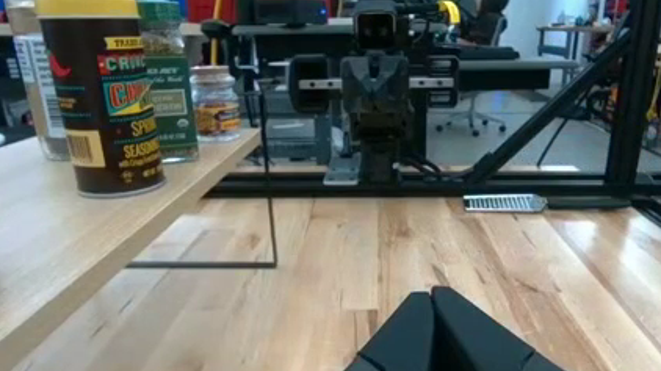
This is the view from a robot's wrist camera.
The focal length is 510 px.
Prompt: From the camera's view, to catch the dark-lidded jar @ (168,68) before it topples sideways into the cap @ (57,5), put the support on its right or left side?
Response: left

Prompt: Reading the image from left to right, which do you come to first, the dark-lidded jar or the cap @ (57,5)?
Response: the cap

